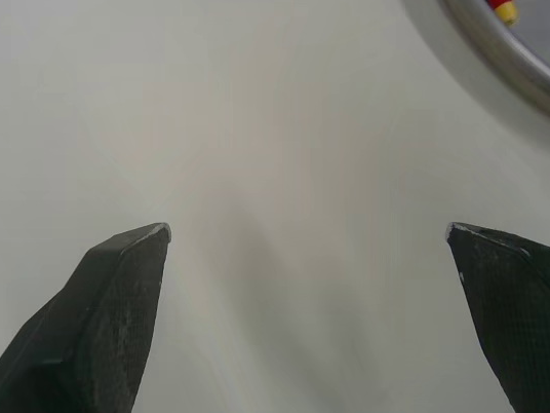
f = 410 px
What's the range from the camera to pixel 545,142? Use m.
0.158m
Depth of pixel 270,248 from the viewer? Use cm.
16.2cm
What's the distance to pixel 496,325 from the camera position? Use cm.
8.0cm
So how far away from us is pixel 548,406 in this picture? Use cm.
6.6cm
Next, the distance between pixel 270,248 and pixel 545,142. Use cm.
11.7cm
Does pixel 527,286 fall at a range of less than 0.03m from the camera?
No
